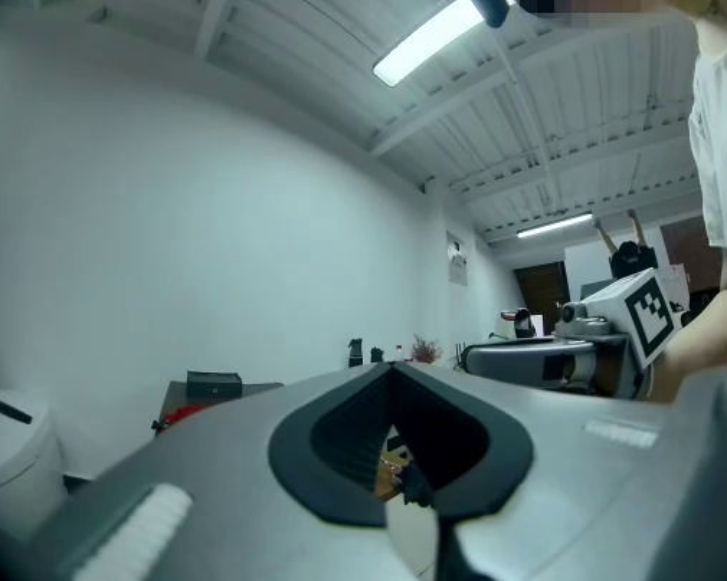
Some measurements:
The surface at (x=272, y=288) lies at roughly 4.1 feet from the camera.
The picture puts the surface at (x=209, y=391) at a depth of 2.7 feet.
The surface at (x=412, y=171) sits 7.7 feet from the camera.
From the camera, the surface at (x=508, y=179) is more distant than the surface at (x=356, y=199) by 1.5 feet.
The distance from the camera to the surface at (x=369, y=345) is 5.5 feet.
